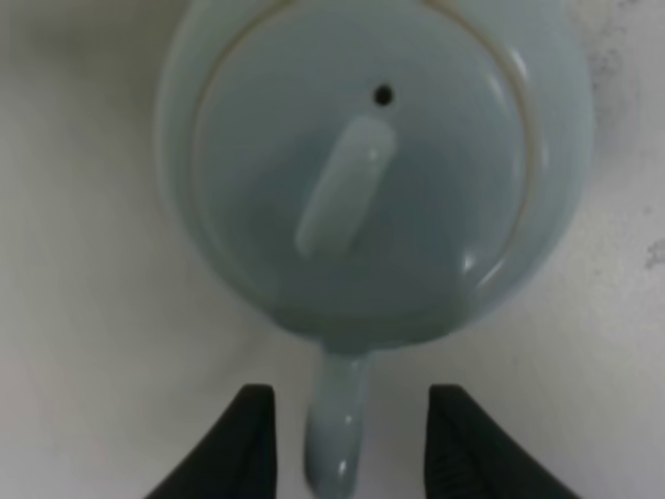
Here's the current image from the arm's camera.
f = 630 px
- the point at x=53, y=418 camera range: 20 cm
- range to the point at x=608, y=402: 17 cm
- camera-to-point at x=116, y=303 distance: 18 cm
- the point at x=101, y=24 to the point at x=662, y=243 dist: 15 cm
